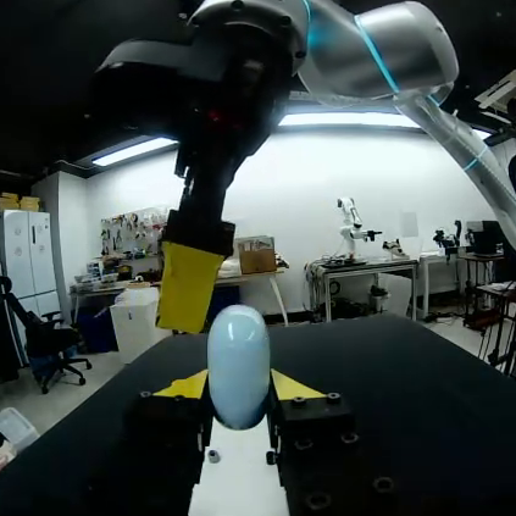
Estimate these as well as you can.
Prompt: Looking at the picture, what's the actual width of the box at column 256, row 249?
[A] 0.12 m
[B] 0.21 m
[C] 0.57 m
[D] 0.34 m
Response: D

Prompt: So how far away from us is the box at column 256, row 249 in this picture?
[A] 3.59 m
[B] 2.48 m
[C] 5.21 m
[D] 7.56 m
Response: B

